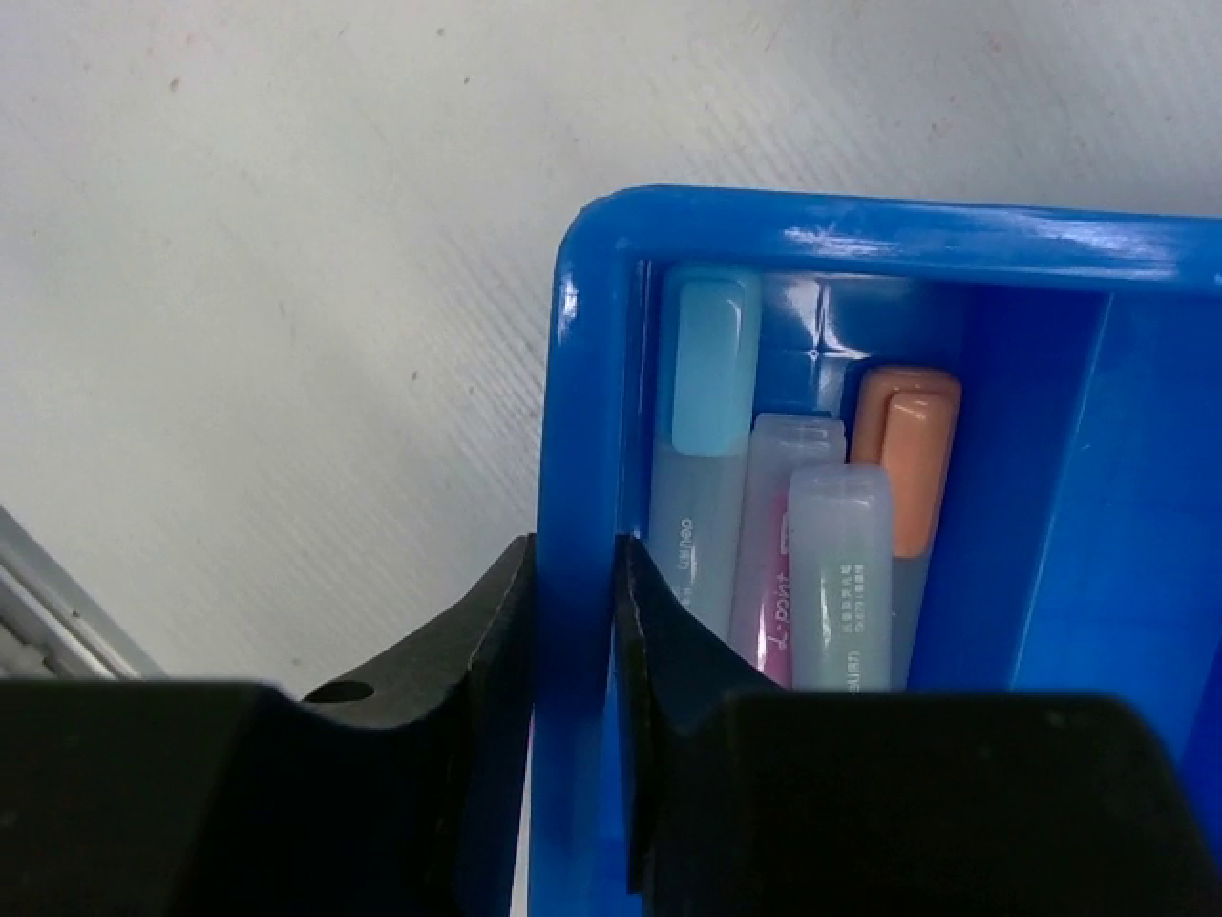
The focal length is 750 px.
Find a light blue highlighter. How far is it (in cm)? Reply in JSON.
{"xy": [711, 300], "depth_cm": 16.4}
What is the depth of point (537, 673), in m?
0.136
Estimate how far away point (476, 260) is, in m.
0.197
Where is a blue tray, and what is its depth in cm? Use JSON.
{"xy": [1114, 600], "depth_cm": 20.5}
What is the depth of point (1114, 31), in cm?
17.0
